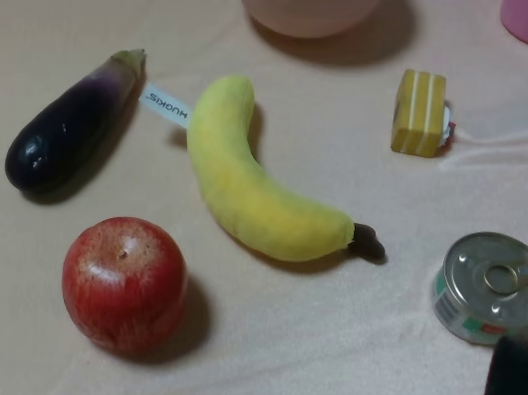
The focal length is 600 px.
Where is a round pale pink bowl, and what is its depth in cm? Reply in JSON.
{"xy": [308, 15], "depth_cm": 48.8}
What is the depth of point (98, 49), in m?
0.53
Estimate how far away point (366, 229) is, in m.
0.42
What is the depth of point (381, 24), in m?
0.55
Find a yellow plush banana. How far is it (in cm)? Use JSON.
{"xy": [249, 195], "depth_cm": 38.8}
